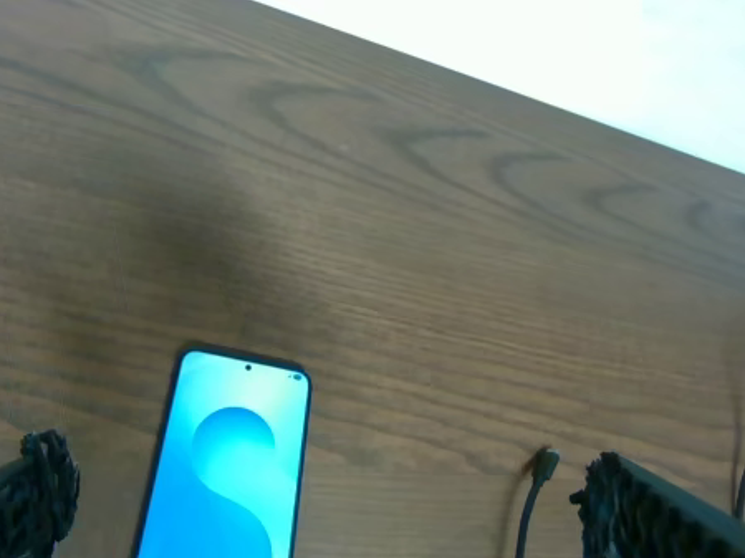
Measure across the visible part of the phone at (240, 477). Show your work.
True size ≈ 7.3 cm
Edges: (155, 467), (298, 485)
Size in pixels = √((298 - 155)² + (485 - 467)²) = 144 px
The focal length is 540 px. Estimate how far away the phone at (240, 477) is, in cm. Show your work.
Depth = focal length × true size / size in pixels = 540 × 7.3 / 144 = 27.4 cm
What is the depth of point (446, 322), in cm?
36.9
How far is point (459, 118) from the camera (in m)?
0.46
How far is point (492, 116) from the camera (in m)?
0.48
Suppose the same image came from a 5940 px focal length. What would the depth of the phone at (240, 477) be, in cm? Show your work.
Depth = focal length × true size / size in pixels = 5940 × 7.3 / 144 = 301.1 cm
